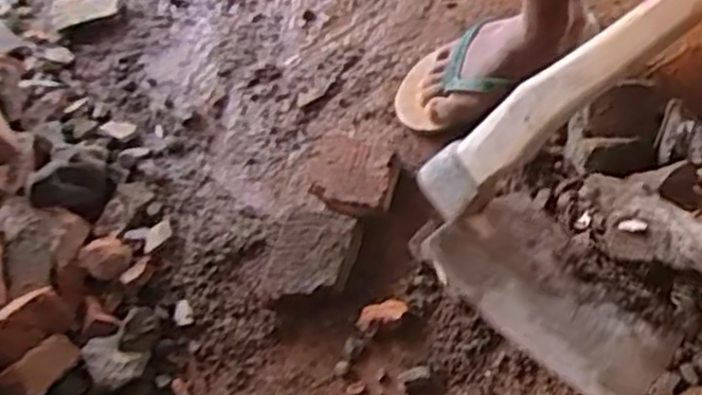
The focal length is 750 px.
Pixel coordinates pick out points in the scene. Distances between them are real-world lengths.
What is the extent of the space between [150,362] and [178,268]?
0.396ft

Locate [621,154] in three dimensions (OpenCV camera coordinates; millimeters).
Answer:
(314, -51, 830)

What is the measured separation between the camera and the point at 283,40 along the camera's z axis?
1.09 m

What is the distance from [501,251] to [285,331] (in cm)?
30.9

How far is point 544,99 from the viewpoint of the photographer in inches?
22.95

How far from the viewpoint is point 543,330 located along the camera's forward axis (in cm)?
60.8

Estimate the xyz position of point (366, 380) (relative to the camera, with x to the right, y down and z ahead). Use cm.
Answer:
(2.1, 20.4, 83.0)

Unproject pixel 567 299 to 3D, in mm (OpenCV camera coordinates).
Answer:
(200, 94, 663)

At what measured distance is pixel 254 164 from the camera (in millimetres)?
1005

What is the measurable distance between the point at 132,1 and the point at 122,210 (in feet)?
1.14

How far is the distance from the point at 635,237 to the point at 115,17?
803mm

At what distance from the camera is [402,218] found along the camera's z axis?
922 mm

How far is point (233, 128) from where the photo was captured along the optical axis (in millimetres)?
1043

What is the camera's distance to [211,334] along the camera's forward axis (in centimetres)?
89.5

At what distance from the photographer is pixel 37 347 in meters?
0.82

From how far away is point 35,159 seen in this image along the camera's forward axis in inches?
40.51
